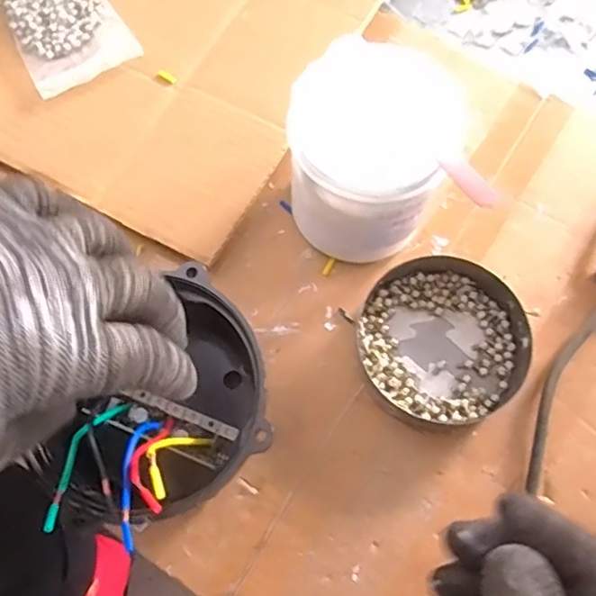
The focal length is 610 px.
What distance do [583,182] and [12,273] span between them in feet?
1.280

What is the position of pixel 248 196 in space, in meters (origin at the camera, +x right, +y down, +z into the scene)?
(-0.034, -0.070, 0.421)

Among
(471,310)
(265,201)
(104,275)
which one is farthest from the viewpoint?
(265,201)

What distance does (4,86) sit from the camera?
450 mm

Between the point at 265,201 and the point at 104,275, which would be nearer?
the point at 104,275

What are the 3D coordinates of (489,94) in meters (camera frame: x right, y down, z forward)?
(0.148, -0.158, 0.468)

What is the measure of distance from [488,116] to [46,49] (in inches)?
13.32

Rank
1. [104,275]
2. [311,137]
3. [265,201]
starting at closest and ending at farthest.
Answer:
[104,275], [311,137], [265,201]

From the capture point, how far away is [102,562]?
758mm

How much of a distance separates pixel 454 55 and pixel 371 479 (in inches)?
13.32

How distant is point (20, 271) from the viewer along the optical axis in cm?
21.4

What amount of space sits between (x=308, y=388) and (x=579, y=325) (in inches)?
7.37

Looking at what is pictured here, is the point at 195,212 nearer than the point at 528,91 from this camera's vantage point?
Yes

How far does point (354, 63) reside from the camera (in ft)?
1.119

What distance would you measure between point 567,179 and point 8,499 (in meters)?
0.562

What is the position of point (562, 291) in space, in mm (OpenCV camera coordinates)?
(181, -5, 414)

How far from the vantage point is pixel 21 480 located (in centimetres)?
57.6

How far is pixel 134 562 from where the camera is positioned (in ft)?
2.739

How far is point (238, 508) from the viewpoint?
363 mm

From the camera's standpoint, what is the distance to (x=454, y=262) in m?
0.395

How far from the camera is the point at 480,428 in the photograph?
0.382 meters

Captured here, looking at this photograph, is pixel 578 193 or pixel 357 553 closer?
pixel 357 553

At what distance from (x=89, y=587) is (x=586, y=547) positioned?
679 millimetres
